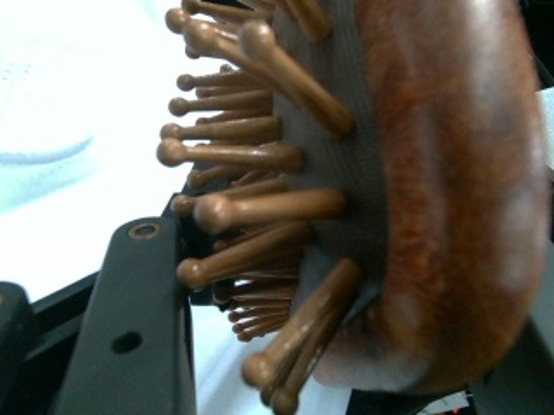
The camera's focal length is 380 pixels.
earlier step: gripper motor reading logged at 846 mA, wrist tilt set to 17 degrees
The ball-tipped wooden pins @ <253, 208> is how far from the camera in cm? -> 6.6
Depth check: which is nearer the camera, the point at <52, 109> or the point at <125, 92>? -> point at <52, 109>
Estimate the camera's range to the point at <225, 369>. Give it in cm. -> 24.4
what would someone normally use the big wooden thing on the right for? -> brushing or detangling hair
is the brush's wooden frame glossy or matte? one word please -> glossy
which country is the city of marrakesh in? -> marrakesh is in morocco.
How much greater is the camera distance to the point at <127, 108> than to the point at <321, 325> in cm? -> 25.6
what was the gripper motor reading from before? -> 846 mA
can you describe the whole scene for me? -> a wooden hairbrush is seen very close up, with its ball-tipped bristles pointing left and its shiny reddish-brown frame on the right. black gripper parts show at the lower left, and there's a bright white surface in the background.
